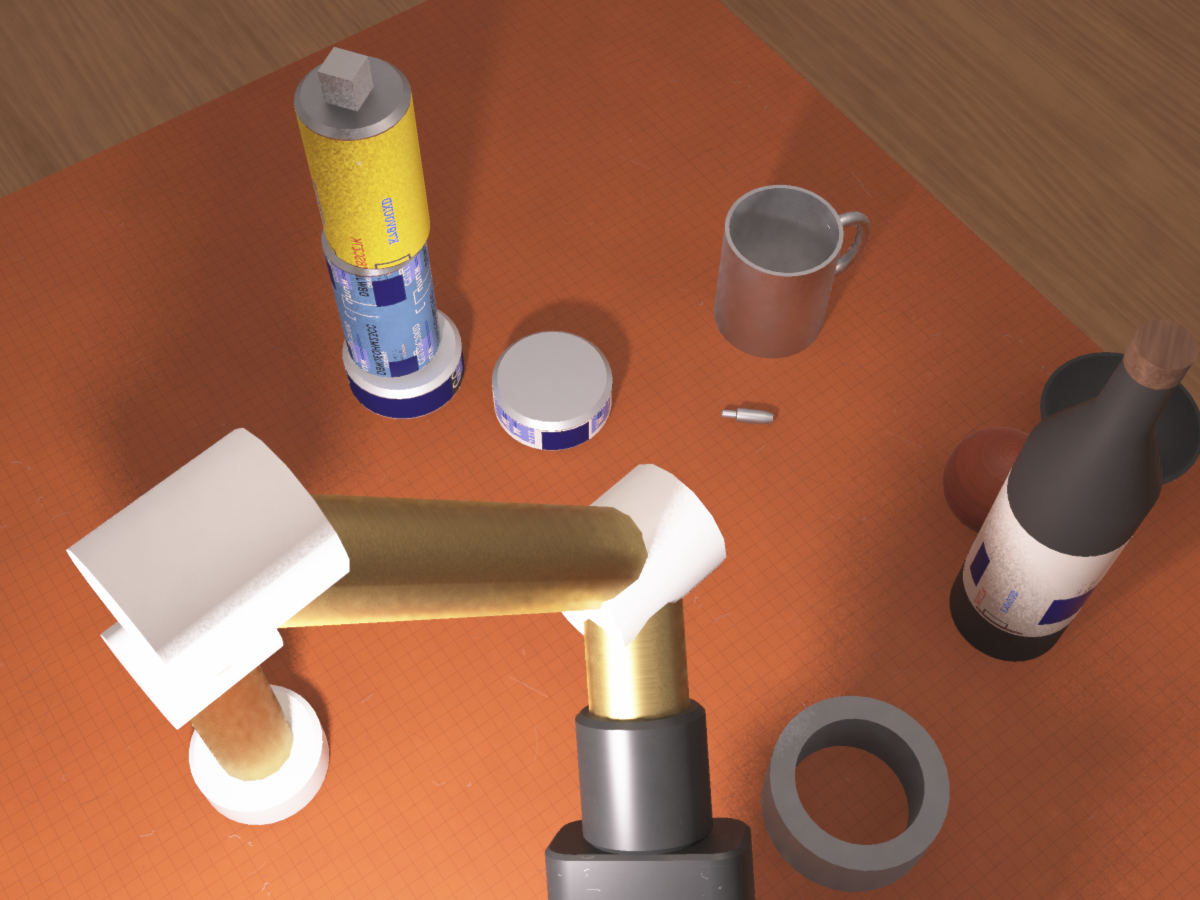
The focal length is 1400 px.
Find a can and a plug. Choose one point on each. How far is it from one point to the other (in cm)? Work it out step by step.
Can: at (366, 169), depth ≈ 79.9 cm
Plug: at (749, 416), depth ≈ 100.1 cm
Difference across the image ≈ 27.5 cm
Depth difference = 100.1 − 79.9 = 20.2 cm
Straight-line distance = √(difference across the image² + depth difference²) = √(27.5² + 20.2²) = 34.1 cm
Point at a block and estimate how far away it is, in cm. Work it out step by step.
Position in the image: (345, 79)
Opposite edges: (318, 71), (372, 86)
Span in pixels = √((372 − 318)² + (86 − 71)²) = 56 px
Physical span ≈ 3.1 cm
Depth = focal length × physical span ÷ span in pixels = 1400 × 3.1 ÷ 56 = 77.5 cm
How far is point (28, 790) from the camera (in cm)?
86.5
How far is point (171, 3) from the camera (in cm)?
233.6
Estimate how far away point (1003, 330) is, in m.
1.054
